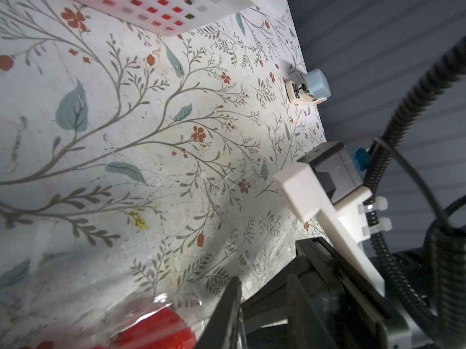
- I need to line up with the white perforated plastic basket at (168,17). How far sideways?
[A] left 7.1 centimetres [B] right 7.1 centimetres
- A
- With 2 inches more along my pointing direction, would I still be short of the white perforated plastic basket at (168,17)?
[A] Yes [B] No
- A
